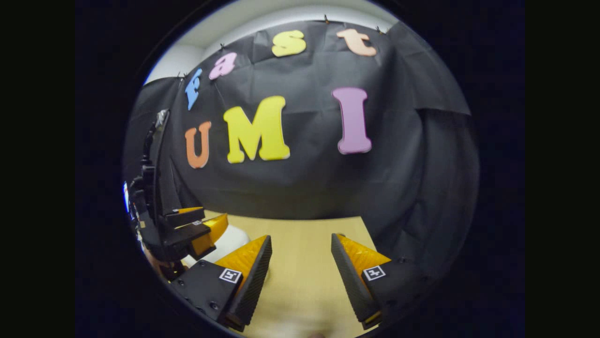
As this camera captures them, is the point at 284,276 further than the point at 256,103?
No

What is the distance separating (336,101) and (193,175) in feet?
3.213

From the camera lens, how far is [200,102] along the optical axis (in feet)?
2.164

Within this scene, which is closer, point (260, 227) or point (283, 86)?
point (283, 86)

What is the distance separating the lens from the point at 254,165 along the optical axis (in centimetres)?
68.6

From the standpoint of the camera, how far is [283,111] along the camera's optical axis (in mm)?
595

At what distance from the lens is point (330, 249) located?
1.708 ft

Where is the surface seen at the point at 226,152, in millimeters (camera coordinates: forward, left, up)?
(697, 407, 111)

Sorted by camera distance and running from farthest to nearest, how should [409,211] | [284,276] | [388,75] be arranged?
[409,211] → [388,75] → [284,276]

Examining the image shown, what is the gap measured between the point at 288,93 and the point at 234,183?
0.587 m

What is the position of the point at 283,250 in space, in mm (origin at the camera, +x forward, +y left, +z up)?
(526, 82, -376)

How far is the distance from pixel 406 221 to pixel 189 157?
60.53 inches

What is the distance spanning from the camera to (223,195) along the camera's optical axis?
770 millimetres

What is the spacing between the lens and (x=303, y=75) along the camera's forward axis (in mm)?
545

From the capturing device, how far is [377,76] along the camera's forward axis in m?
0.490

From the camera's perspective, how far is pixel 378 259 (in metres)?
0.081

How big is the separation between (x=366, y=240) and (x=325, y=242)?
188 mm

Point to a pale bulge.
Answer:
(229, 241)
